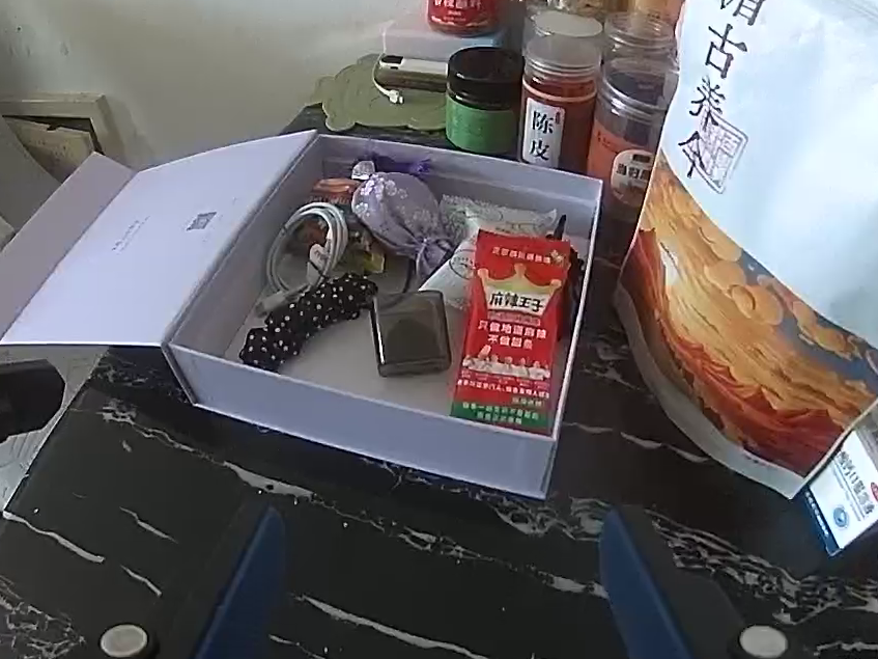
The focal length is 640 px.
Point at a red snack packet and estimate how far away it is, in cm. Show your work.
Location: (510, 374)
Endpoints: (466, 324), (562, 337)
Size in pixels = sqrt((562 - 466)^2 + (337 - 324)^2) = 97 px
Real size: about 5.8 cm
Depth = focal length * real size / size in pixels = 640 * 5.8 / 97 = 38.3 cm
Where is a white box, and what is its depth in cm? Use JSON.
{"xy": [131, 257], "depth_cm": 42.5}
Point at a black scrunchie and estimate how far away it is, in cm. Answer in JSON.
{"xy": [275, 341], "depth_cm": 39.0}
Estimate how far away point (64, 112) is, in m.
0.861
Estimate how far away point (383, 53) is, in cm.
66.9
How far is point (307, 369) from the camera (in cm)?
39.4
